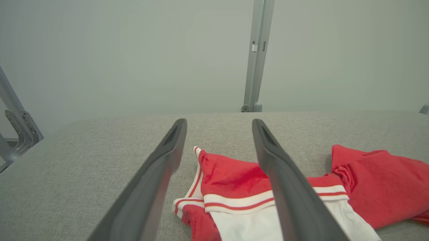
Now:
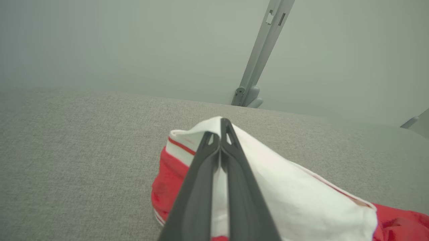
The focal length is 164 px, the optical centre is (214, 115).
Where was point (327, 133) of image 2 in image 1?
[313, 117]
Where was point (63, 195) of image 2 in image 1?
[125, 162]
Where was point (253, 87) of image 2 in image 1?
[256, 103]
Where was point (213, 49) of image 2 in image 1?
[215, 78]
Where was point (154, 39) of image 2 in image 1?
[170, 79]
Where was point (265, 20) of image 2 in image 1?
[251, 49]
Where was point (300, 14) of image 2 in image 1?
[277, 40]
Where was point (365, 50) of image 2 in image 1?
[343, 54]
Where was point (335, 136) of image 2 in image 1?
[320, 119]
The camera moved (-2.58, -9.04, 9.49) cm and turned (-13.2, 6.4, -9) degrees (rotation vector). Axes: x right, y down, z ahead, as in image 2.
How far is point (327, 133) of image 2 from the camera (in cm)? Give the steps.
In image 1: (313, 117)
Lens distortion: small
Without the rotation = (313, 117) rotated by (13.2, -6.4, 9) degrees = (292, 93)
Shift in y = 93 - 133 = -40 px
Pixels from centre = 93 - 115 = -22 px
Depth = (focal length * move down - pixels from centre * move ahead) / shift = (164 * (-9.04) - (-22) * 9.49) / (-40) = (-1482.56 - (-208.78)) / (-40) = -1273.78 / (-40) = 31.8 cm
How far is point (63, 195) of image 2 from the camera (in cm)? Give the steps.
In image 1: (125, 162)
Lens distortion: too large to triangulate
Depth by eye ~ 15.7 cm
